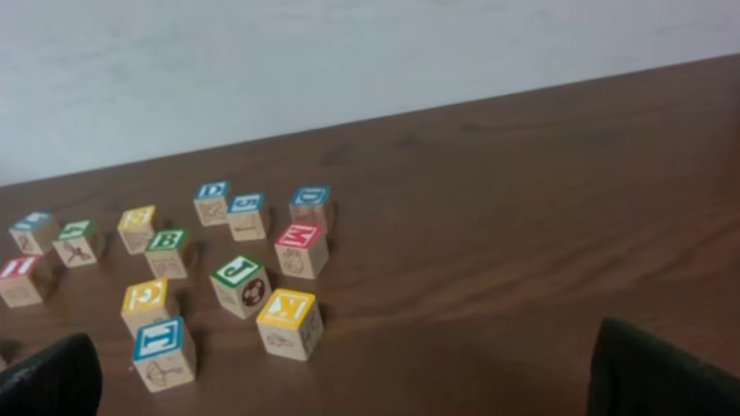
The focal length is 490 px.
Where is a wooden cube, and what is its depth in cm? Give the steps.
Pixel: (164, 353)
Edges: (154, 323), (173, 386)
Size in the image = sqrt((173 - 154)**2 + (386 - 323)**2) = 66 px
Physical size ~ 4.1 cm
Distance = focal length * physical size / size in the image = 490 * 4.1 / 66 = 30.4 cm
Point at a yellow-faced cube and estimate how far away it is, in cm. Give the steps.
Pixel: (150, 307)
Edges: (122, 316), (169, 293)
Size in the image = sqrt((169 - 122)**2 + (316 - 293)**2) = 52 px
Physical size ~ 3.4 cm
Distance = focal length * physical size / size in the image = 490 * 3.4 / 52 = 32.0 cm
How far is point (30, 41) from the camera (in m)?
0.548
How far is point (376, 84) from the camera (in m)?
0.600
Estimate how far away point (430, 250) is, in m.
0.384
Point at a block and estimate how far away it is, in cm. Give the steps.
Pixel: (290, 319)
Edges: (282, 355), (297, 292)
Size in the image = sqrt((297 - 282)**2 + (355 - 292)**2) = 65 px
Physical size ~ 4.0 cm
Distance = focal length * physical size / size in the image = 490 * 4.0 / 65 = 30.2 cm
